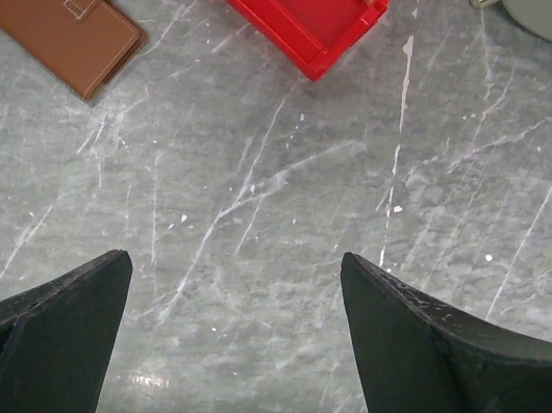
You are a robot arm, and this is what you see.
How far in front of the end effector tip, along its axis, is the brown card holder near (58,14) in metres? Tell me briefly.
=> Around 0.252 meters to go.
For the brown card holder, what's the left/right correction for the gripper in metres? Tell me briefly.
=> 0.162 meters to the left, approximately.
